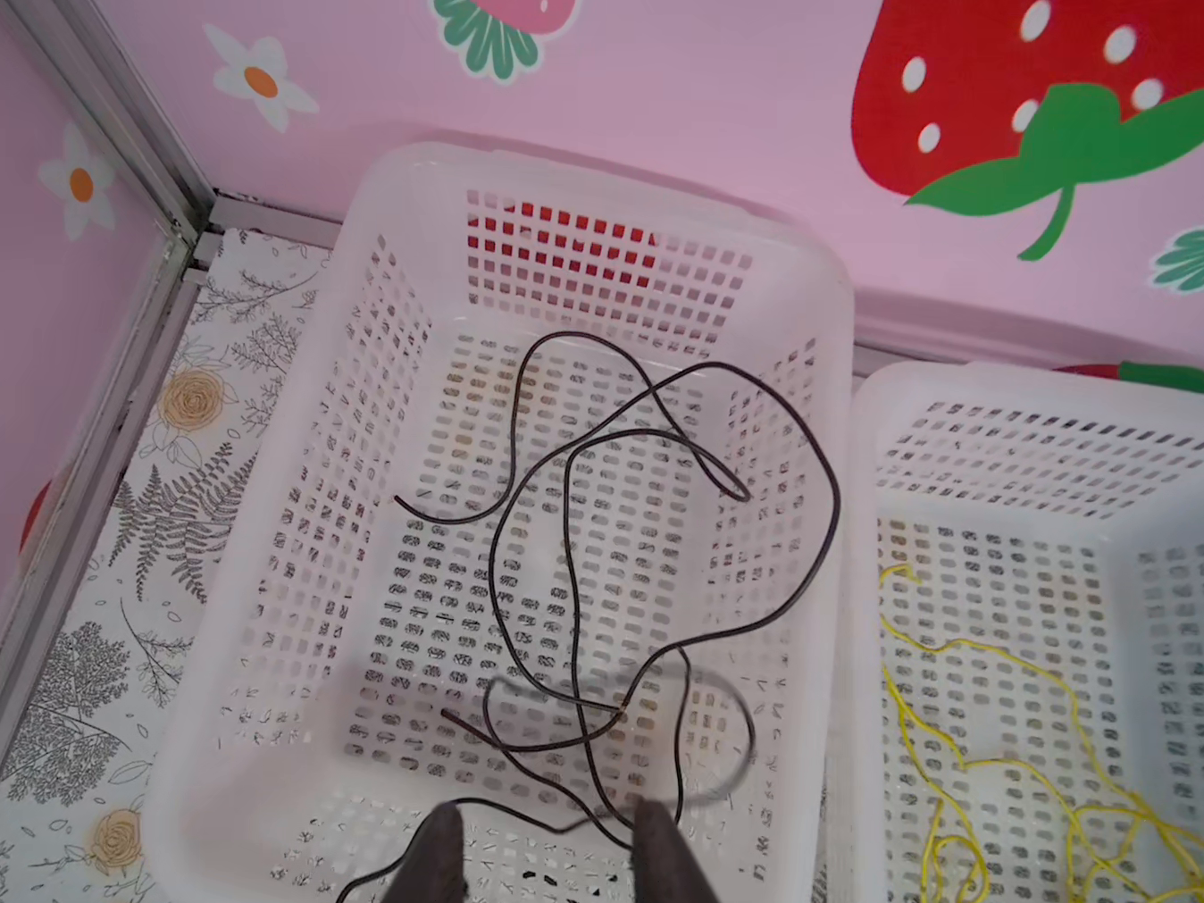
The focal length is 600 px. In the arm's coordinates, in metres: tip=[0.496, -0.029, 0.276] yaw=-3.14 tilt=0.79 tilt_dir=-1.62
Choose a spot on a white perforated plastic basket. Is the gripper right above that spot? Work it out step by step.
White perforated plastic basket: at (490, 250)
Where the gripper would land: (523, 743)
Gap right in the picture ≈ -0.024 m
Gap up in the picture ≈ 0.261 m
Picture right, in the arm's axes = (cos(yaw), sin(yaw)) = (cos(-3.14), sin(-3.14)) = (-1.000, -0.002)
Picture up, in the arm's axes = (-sin(yaw), cos(yaw)) = (0.002, -1.000)
Move = gap right × picture right + gap up × picture up = -0.024 × (-1.000, -0.002) + 0.261 × (0.002, -1.000) = (0.025, -0.261) m
Goal = tip + move = (0.496, -0.029) + (0.025, -0.261) = (0.521, -0.290) m
Length of the move = √(0.025² + (-0.261)²) = 0.262 m
Lined up (within 0.02 m)? 0.262 ≥ 0.02, so no
